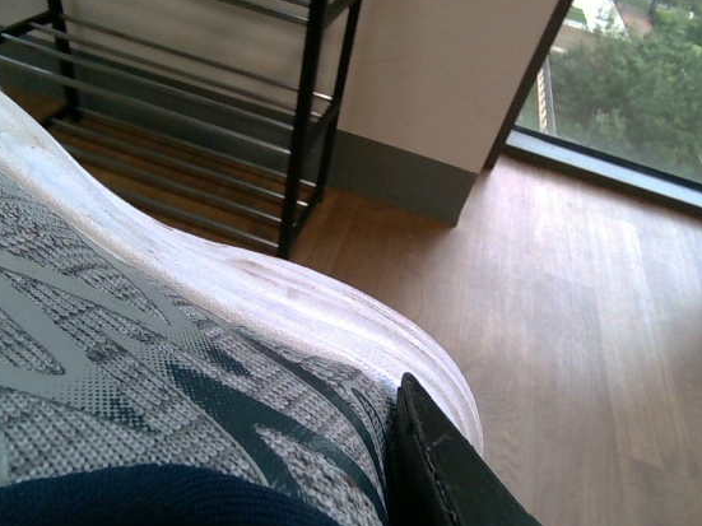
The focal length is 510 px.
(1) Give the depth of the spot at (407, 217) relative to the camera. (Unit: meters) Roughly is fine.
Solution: About 0.93 m from the camera.
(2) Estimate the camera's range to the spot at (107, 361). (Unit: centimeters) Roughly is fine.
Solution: 7 cm.
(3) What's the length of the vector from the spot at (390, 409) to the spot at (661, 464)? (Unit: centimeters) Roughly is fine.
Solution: It's about 74 cm.
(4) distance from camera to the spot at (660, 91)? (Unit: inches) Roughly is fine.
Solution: About 46 in.
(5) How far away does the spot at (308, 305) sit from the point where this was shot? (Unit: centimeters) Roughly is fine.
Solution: Maybe 13 cm.
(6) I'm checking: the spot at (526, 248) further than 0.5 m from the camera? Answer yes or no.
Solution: Yes.
